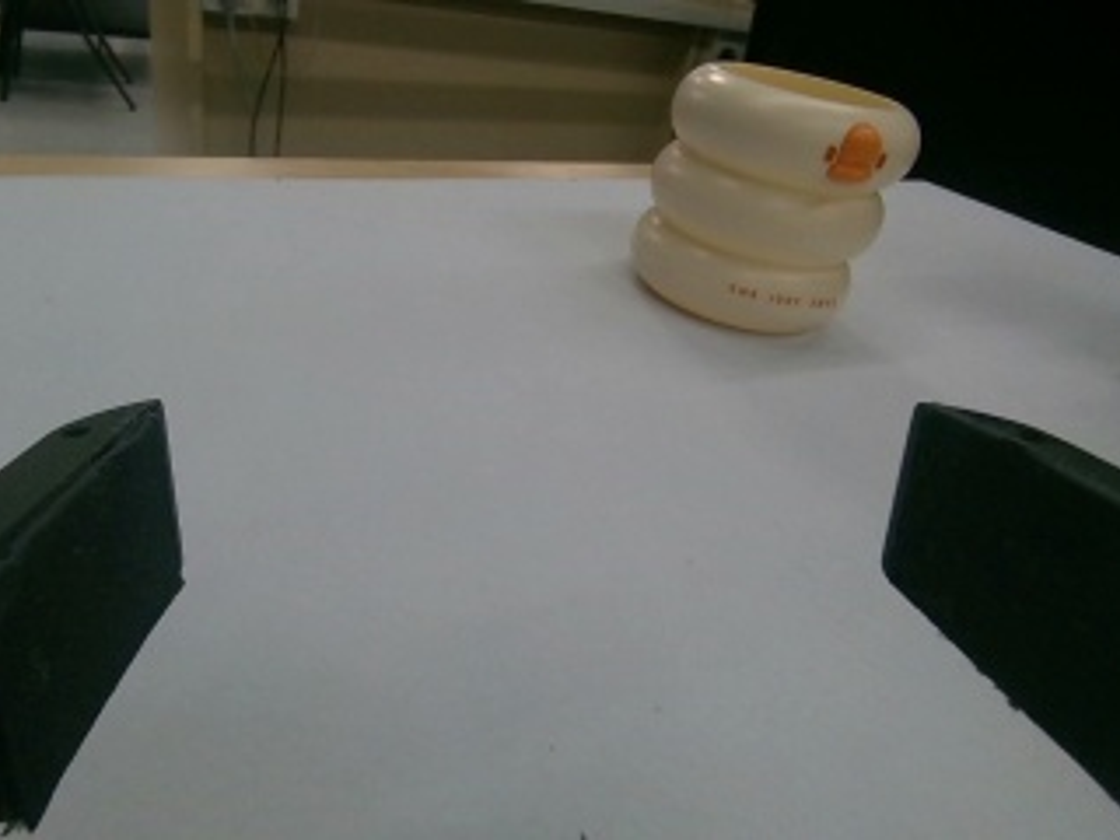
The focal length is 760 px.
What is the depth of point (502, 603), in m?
0.193
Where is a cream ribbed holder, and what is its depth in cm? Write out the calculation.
Pixel: (778, 166)
Endpoints: (657, 165), (875, 231)
Apparent size = sqrt((875 - 657)^2 + (231 - 165)^2) = 228 px
Real size: about 9.6 cm
Depth = focal length * real size / apparent size = 760 * 9.6 / 228 = 32.0 cm
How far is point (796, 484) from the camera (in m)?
0.256
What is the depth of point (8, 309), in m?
0.272
